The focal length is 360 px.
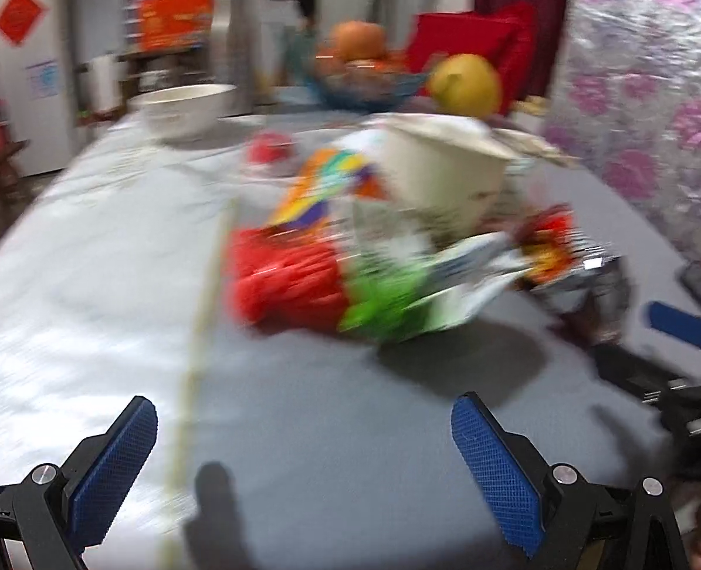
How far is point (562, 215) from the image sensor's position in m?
0.234

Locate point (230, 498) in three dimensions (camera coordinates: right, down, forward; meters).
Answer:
(-0.042, 0.079, 0.112)

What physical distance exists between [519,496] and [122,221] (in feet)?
1.033

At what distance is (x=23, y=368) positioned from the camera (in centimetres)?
13.3

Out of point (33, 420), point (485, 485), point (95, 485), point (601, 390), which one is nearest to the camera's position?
point (95, 485)

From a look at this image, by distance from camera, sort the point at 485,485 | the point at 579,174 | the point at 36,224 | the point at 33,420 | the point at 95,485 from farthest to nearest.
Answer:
the point at 579,174
the point at 36,224
the point at 33,420
the point at 485,485
the point at 95,485

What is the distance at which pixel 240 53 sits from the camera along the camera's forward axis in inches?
16.38

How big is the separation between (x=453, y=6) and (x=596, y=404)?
4.556ft

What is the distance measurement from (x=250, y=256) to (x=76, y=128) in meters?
2.465

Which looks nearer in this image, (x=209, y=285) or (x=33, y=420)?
(x=33, y=420)

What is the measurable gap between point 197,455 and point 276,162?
0.843 feet

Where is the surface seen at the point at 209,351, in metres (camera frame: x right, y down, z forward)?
(-0.068, 0.033, 0.165)

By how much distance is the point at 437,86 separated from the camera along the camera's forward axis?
568 millimetres

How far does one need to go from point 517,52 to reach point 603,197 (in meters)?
0.633

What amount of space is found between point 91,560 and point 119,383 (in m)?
0.086

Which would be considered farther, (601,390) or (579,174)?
(579,174)

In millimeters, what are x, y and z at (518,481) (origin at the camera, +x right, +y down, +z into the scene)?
(41, 45, 69)

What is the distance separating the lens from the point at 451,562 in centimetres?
10.0

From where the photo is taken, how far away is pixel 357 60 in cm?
50.1

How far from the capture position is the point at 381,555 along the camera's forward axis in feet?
0.334

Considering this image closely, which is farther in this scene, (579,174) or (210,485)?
(579,174)

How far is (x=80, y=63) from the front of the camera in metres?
1.604

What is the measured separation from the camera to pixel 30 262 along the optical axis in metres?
0.206
